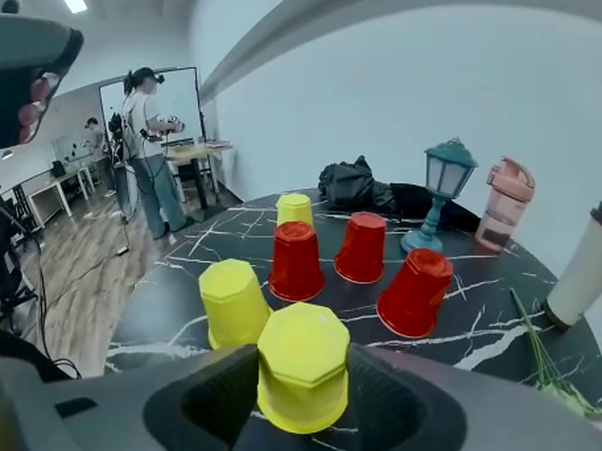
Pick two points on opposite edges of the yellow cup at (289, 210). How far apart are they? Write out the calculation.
True size ≈ 5.0 cm
Opposite edges: (277, 210), (310, 210)
Apparent size = 310 − 277 = 33 px
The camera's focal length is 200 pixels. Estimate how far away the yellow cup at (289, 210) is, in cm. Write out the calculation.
Depth = focal length × true size / apparent size = 200 × 5.0 / 33 = 30.3 cm
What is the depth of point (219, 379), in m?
0.066
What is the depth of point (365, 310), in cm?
22.4
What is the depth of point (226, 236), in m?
0.360
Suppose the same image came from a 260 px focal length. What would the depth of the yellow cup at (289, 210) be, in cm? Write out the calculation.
Depth = focal length × true size / apparent size = 260 × 5.0 / 33 = 39.4 cm
